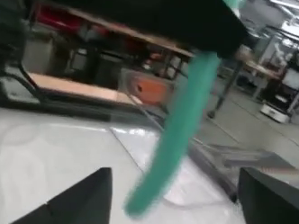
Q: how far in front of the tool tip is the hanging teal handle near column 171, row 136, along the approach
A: 2.1 cm.
